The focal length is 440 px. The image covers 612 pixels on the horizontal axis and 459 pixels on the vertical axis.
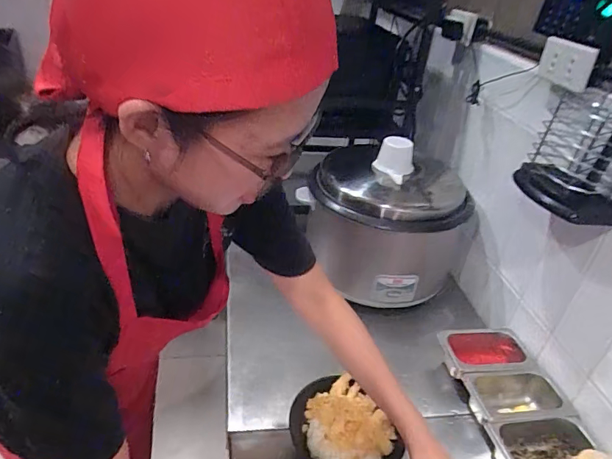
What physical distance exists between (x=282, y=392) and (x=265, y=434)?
9.5 cm

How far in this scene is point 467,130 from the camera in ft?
3.545

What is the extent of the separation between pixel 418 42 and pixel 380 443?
88.8cm

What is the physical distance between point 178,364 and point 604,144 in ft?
6.283

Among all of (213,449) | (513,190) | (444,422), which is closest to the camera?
(444,422)

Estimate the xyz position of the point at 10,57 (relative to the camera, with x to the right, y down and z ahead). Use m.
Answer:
(-1.380, -0.803, 2.060)

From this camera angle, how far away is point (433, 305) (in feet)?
3.579

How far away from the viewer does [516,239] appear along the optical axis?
3.159ft

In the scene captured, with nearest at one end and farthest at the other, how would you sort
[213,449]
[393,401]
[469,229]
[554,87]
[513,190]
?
[393,401] → [554,87] → [513,190] → [469,229] → [213,449]

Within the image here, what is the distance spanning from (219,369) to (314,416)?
138.5 cm

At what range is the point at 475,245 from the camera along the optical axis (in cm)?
106.4

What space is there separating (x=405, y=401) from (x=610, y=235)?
1.423 feet

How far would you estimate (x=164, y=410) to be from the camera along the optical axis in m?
2.057

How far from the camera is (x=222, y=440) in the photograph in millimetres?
2005

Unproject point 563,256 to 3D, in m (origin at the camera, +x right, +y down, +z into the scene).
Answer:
(0.480, 0.050, 0.828)

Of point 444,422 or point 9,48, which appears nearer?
point 444,422

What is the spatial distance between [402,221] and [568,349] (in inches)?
14.81

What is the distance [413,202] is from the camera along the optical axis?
943 mm

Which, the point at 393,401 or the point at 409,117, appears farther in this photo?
the point at 409,117

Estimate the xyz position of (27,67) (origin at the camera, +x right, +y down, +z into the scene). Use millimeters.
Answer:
(-1340, -781, 2122)

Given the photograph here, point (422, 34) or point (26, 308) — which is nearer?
point (422, 34)

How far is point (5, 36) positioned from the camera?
2084mm

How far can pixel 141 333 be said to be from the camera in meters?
0.507
